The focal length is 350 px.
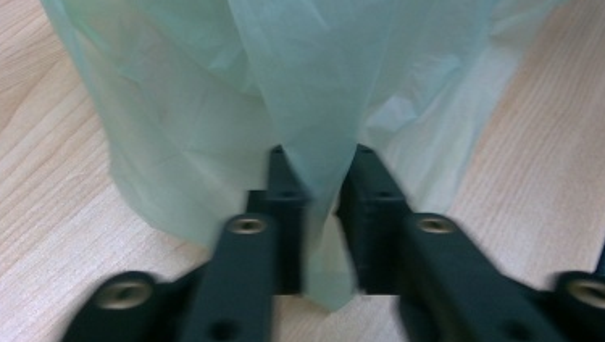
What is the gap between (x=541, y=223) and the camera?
146 millimetres

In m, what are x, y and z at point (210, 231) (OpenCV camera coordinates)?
(-0.034, 0.023, 0.130)

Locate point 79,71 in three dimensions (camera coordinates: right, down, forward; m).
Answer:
(-0.116, -0.052, 0.176)

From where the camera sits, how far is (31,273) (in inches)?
4.99

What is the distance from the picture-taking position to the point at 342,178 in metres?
0.101

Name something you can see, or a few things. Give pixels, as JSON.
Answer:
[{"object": "green film", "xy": [313, 186]}]

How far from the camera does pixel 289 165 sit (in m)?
0.099

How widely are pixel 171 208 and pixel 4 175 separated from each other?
8.1 cm

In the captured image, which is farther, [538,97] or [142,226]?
[538,97]

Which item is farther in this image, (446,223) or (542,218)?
(542,218)

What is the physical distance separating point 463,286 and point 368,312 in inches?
2.78

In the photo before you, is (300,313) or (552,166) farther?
(552,166)

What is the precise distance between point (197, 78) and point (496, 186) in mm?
143

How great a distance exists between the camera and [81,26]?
0.175 metres

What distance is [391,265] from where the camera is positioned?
3.24 inches

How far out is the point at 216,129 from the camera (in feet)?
0.521

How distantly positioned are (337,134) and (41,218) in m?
0.126

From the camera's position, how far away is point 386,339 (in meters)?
0.122
